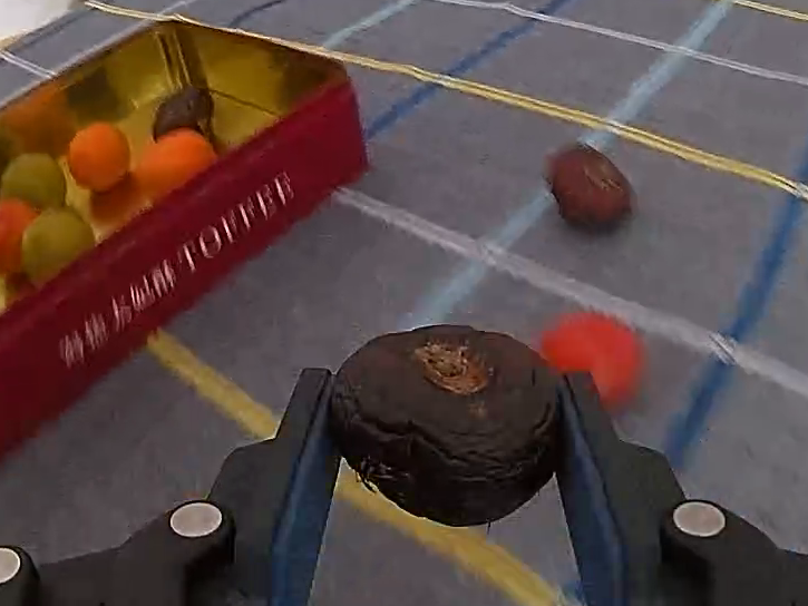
- true width of the brown date (centimetres): 3.2
- more distant: the brown date or the dark brown round fruit: brown date
